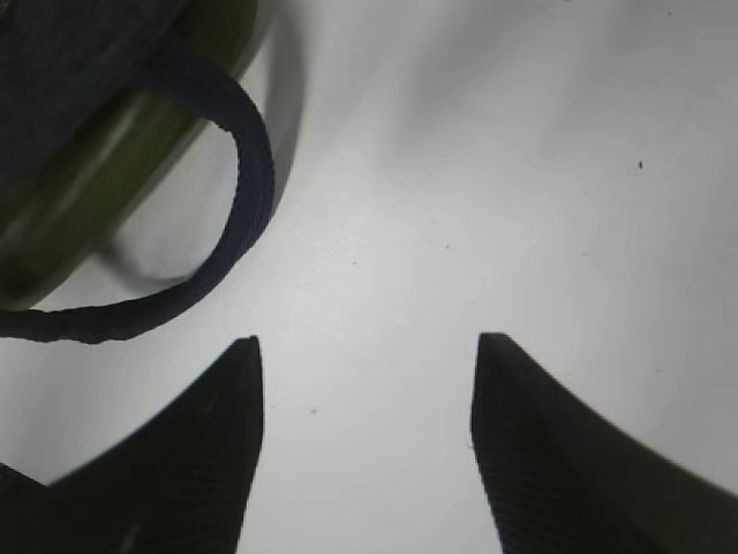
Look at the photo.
**Does the cucumber at pixel <104, 172> lie beyond 30 centimeters of the camera?
Options: Yes | No**
No

**i need the depth for the spot at pixel <504, 221>
Options: 30.9 centimeters | 21.7 centimeters**
21.7 centimeters

**what is distance of the spot at pixel <205, 354> to the camera
Options: 25.8 centimeters | 38.7 centimeters | 58.1 centimeters | 17.2 centimeters**
25.8 centimeters

**Tell me the distance between the spot at pixel <602, 193> and the cucumber at pixel <104, 172>.
Options: 12.1 centimeters | 17.6 centimeters | 25.5 centimeters | 8.3 centimeters**
17.6 centimeters

**Where along the depth axis is the spot at pixel <362, 223>, counting from the camera?
Options: 22.6 centimeters | 11.3 centimeters | 45.0 centimeters | 5.7 centimeters**
22.6 centimeters

**Need depth of the spot at pixel <360, 152> from the camera.
Options: 32.3 centimeters | 21.6 centimeters | 9.7 centimeters | 14.5 centimeters**
21.6 centimeters

**Estimate the camera's range to the spot at pixel <468, 290>.
Options: 74.3 centimeters | 22.8 centimeters | 134.0 centimeters | 41.2 centimeters**
22.8 centimeters

